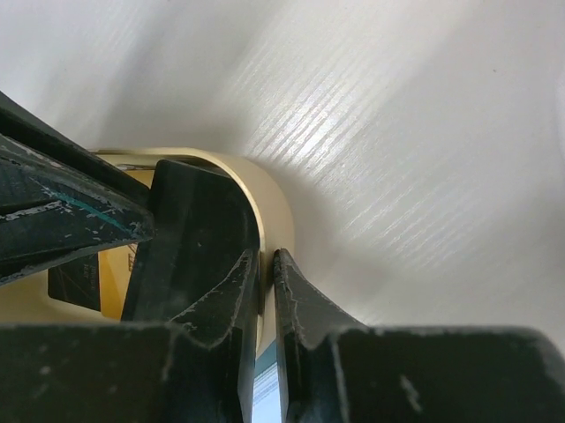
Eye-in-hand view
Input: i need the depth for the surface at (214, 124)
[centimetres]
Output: Approximately 19.2 centimetres.
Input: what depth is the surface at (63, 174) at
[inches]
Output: Approximately 5.1 inches.
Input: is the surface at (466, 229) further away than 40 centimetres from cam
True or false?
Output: False.
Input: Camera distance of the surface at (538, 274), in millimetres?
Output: Approximately 147 millimetres.
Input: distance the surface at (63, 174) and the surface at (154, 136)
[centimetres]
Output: Approximately 8.3 centimetres.
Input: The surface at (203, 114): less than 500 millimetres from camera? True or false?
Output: True.
